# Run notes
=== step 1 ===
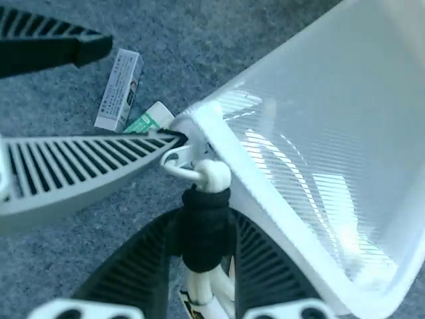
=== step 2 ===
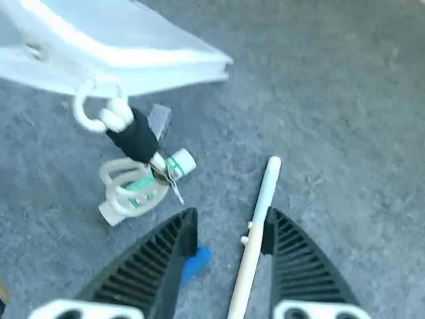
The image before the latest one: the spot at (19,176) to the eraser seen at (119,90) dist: 5.7 in.
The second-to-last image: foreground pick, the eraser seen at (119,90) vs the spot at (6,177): The spot at (6,177).
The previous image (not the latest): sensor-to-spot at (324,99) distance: 8.9 in.
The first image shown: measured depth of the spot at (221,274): 4.8 in.
